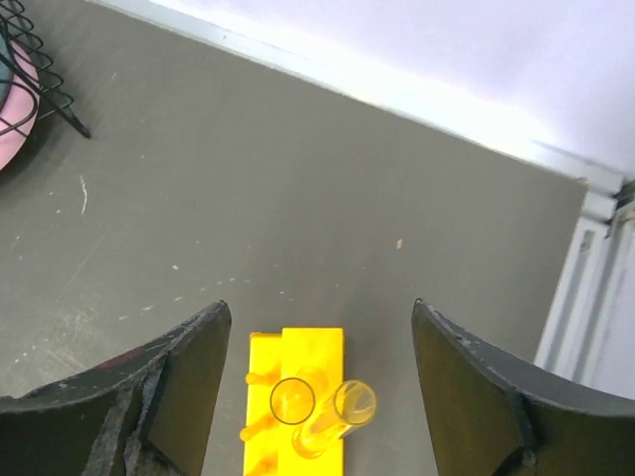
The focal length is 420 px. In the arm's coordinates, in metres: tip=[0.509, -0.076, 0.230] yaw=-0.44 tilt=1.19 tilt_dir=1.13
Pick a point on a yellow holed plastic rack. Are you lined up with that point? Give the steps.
Yellow holed plastic rack: pixel (264, 470)
Spot straight below the gripper: (324, 347)
Error right in the picture ~ -0.045 m
Error up in the picture ~ -0.083 m
Picture right, in the arm's axes = (cos(yaw), sin(yaw)) = (cos(-0.44), sin(-0.44)) = (0.905, -0.426)
Picture up, in the arm's axes = (-sin(yaw), cos(yaw)) = (0.426, 0.905)
Move = error right * picture right + error up * picture up = -0.045 * (0.905, -0.426) + (-0.083) * (0.426, 0.905) = (-0.076, -0.056) m
Target = tip + move = (0.509, -0.076) + (-0.076, -0.056) = (0.433, -0.132) m
Length of the move = sqrt((-0.076)**2 + (-0.056)**2) = 0.094 m
Lined up (within 0.02 m)? 0.094 >= 0.02, so no
